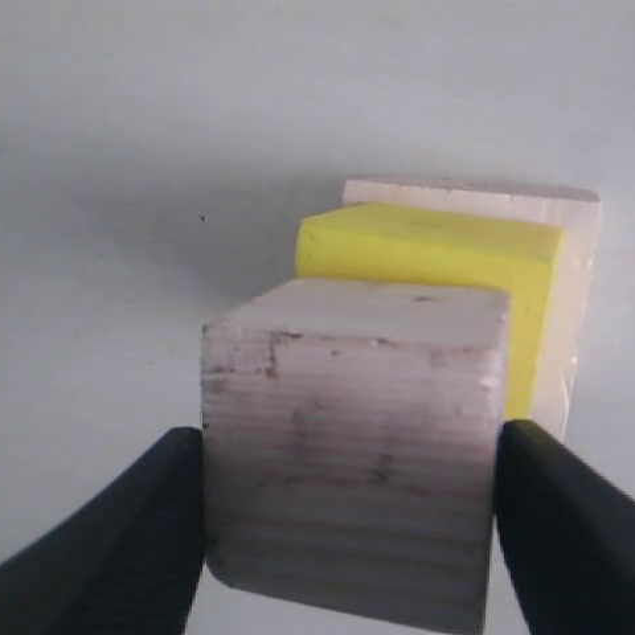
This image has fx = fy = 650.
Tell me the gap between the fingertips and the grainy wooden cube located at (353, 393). 2.4 cm
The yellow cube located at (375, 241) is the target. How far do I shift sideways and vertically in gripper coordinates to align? right 0.6 cm and up 3.2 cm
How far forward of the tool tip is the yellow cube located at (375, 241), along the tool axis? 4.4 cm
